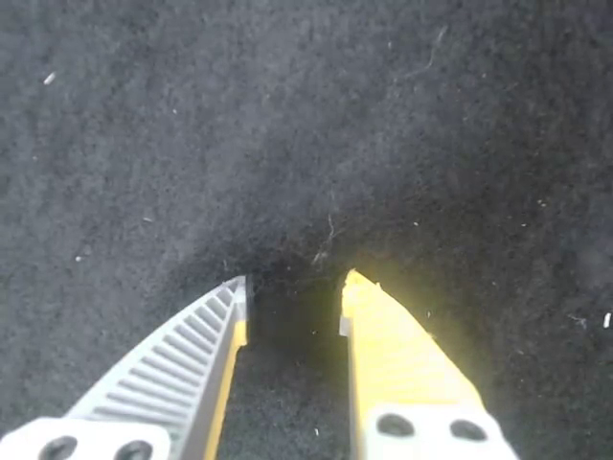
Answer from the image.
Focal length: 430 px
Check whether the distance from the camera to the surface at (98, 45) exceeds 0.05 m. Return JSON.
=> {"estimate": true}
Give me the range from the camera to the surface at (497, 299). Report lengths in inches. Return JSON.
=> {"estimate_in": 4.1}
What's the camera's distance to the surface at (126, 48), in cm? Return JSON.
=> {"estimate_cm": 8.3}
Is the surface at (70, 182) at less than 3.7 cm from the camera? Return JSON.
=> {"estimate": false}
